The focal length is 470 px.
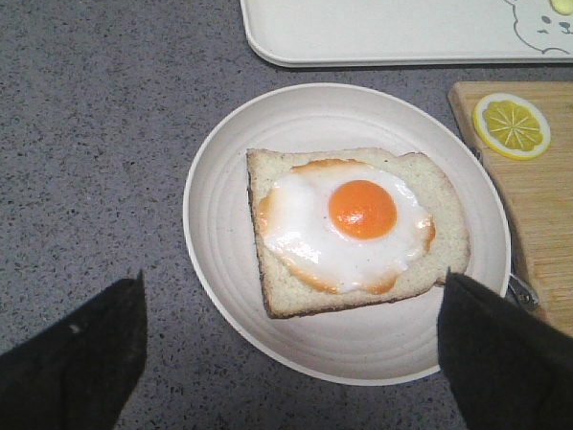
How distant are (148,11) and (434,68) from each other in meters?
0.24

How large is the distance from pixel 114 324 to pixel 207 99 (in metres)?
0.28

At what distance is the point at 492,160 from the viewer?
1.089 ft

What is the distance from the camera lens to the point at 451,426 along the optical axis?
0.860ft

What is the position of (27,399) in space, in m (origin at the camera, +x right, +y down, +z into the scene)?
(-0.037, 0.026, 0.068)

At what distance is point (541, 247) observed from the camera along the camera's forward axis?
304mm

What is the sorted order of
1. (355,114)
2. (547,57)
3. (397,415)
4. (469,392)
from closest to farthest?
(469,392) < (397,415) < (355,114) < (547,57)

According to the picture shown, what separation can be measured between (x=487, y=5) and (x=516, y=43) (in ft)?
0.17

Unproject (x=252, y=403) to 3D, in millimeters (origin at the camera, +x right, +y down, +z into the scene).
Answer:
(-18, 99, 252)

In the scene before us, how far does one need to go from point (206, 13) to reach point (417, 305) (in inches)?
10.96

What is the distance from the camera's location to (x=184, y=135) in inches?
12.71

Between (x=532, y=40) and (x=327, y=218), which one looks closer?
(x=327, y=218)

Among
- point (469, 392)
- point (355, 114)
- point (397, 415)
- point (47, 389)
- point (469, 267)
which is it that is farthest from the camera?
point (355, 114)

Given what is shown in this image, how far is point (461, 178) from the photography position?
31.6 cm

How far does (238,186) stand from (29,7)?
8.67 inches

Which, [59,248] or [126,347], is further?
[59,248]

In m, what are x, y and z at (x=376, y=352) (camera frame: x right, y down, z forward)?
(0.050, 0.077, 0.266)

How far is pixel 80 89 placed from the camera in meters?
0.33

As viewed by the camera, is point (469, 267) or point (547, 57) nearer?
point (469, 267)

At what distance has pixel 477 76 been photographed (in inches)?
15.55

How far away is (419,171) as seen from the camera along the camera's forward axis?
12.29 inches

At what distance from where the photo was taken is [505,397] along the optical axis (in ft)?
0.27
